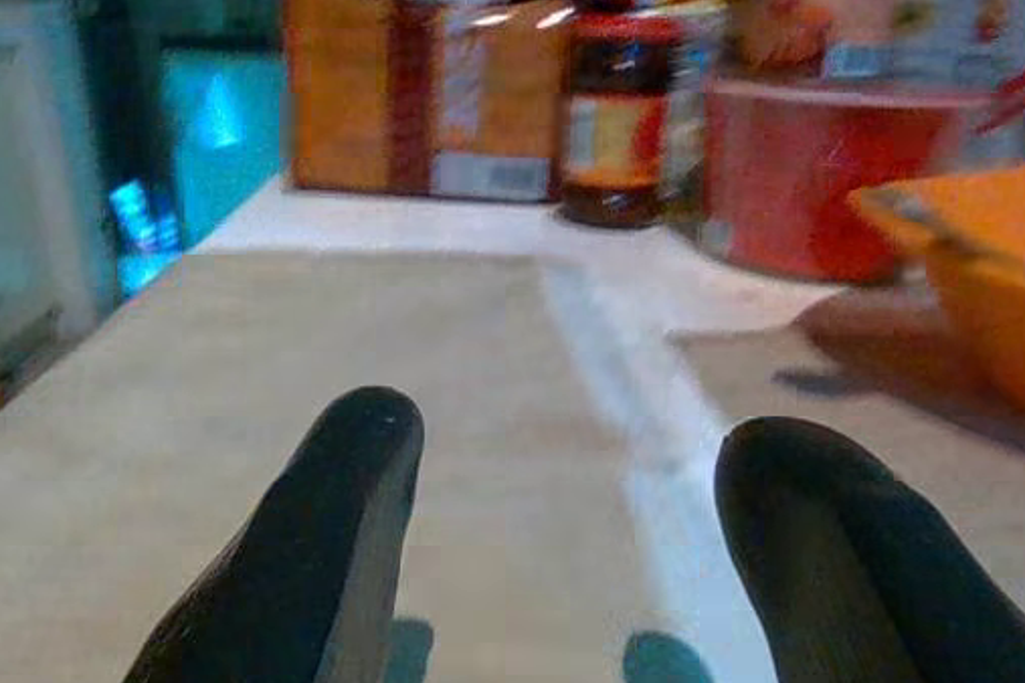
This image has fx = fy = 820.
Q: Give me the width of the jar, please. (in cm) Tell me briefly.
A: 5.1cm
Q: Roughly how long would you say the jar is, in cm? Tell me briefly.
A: I'd guess 10.8cm.
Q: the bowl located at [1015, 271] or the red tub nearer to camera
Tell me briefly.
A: The bowl is closest.
